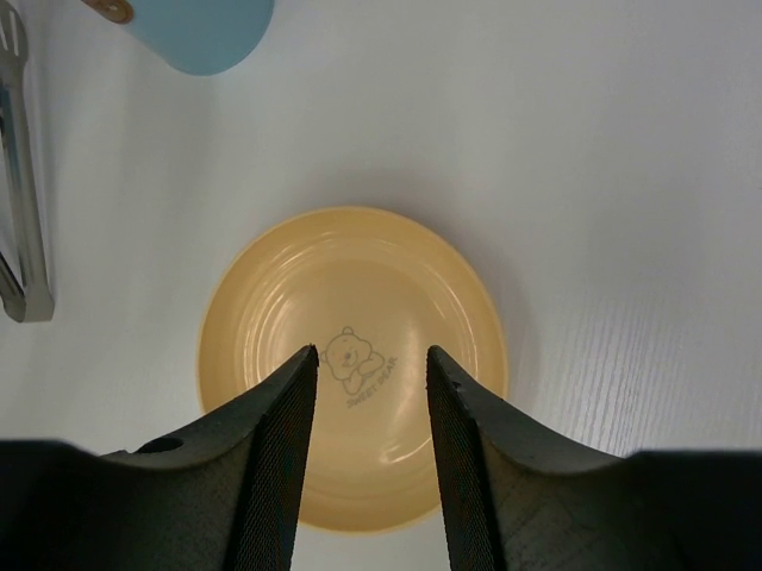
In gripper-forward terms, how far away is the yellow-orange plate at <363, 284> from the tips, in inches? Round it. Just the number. 5
